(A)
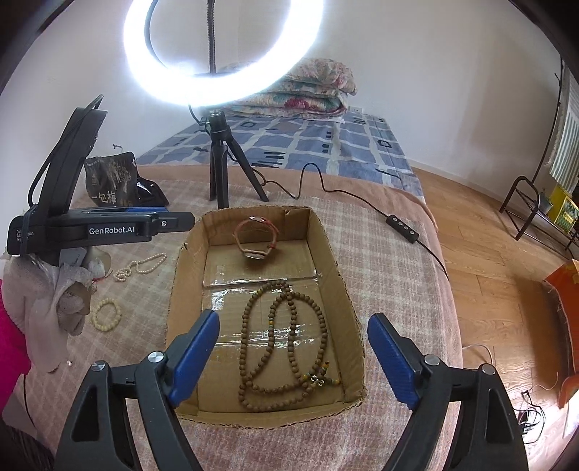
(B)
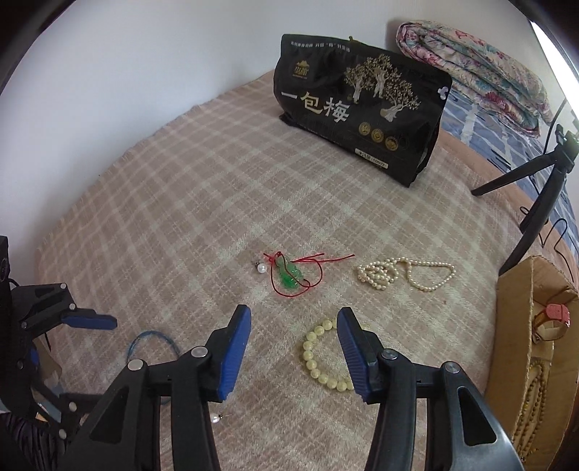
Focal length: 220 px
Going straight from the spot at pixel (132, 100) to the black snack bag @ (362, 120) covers 39.9 centimeters.
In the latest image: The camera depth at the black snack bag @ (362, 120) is 22.5 centimeters.
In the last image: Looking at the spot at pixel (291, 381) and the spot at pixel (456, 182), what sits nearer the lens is the spot at pixel (291, 381).
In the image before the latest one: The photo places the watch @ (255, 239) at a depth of 34.2 centimeters.
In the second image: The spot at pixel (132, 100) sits 25.9 centimeters from the camera.
